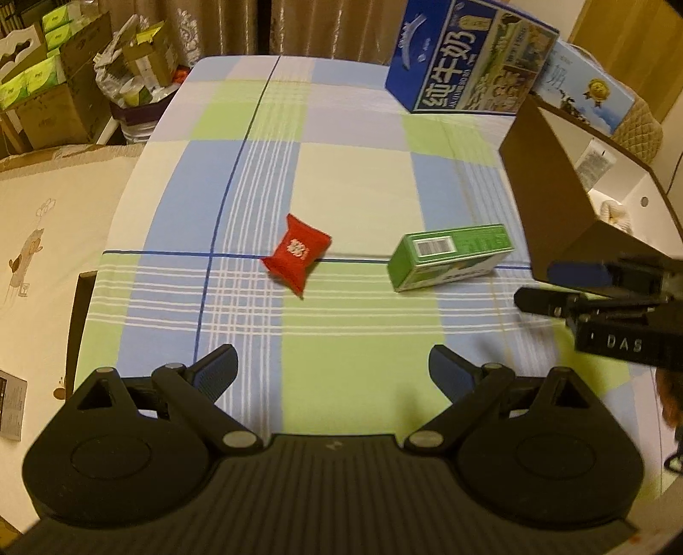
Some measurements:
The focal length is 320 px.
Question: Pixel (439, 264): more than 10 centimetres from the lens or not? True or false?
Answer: True.

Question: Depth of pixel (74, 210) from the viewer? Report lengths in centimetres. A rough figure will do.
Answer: 61 centimetres.

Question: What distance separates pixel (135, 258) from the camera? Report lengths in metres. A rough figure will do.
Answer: 0.28 metres.

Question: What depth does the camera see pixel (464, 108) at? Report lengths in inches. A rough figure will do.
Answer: 19 inches.

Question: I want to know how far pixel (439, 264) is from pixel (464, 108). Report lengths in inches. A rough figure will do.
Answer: 15 inches.

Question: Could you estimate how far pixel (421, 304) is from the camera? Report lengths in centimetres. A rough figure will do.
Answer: 30 centimetres.

